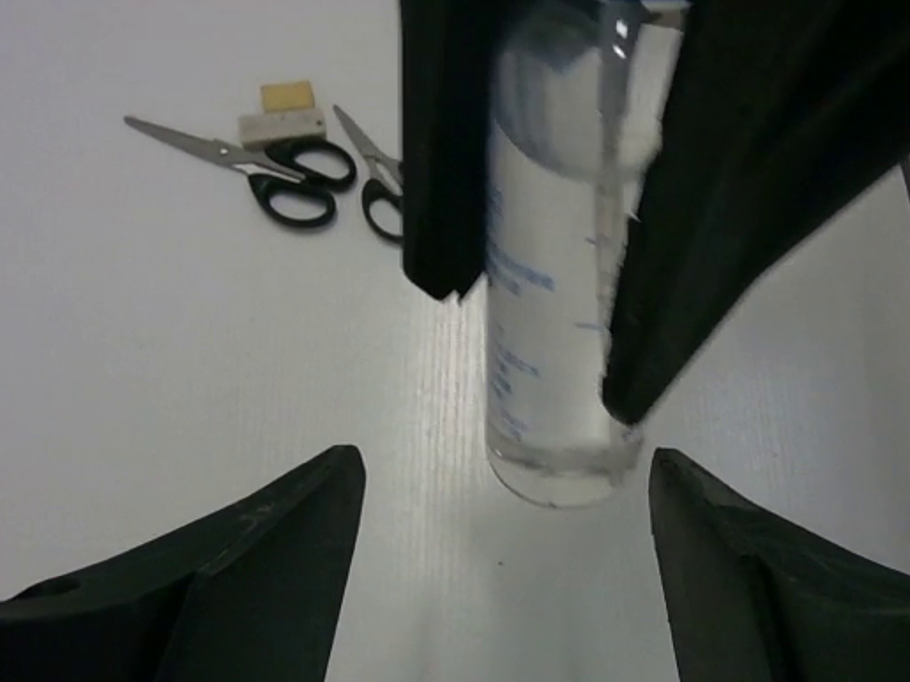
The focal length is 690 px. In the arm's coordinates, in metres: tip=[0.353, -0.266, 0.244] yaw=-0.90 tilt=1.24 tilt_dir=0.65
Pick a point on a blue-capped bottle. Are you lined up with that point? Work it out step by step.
Blue-capped bottle: at (585, 59)
Where the gripper would land if lowered straight down: (502, 463)
Offset right in the picture ≈ 0.007 m
Offset up in the picture ≈ 0.026 m
Picture right, in the arm's axes = (cos(yaw), sin(yaw)) = (cos(-0.90), sin(-0.90)) = (0.622, -0.783)
Picture up, in the arm's axes = (-sin(yaw), cos(yaw)) = (0.783, 0.622)
Move = offset right * picture right + offset up * picture up = 0.007 * (0.622, -0.783) + 0.026 * (0.783, 0.622) = (0.025, 0.011) m
New position = tip + move = (0.353, -0.266) + (0.025, 0.011) = (0.378, -0.255) m
Distance to move = sqrt(0.025^2 + 0.011^2) = 0.027 m
Lined up (within 0.02 m)? 0.027 >= 0.02, so no
